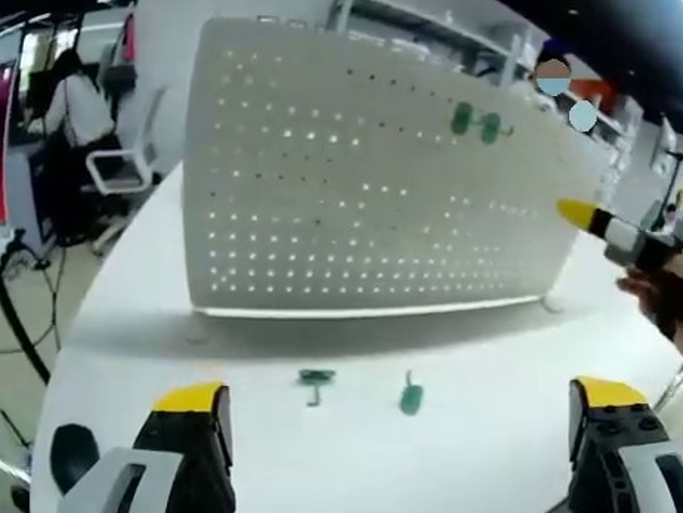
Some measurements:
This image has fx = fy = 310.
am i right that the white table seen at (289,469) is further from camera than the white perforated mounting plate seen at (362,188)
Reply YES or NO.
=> NO
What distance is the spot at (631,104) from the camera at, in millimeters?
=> 2791 millimeters
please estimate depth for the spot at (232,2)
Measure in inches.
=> 73.1 inches
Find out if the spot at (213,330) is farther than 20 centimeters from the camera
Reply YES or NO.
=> YES
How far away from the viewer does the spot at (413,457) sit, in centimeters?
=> 28.3 centimeters
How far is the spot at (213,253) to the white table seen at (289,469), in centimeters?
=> 26.0 centimeters
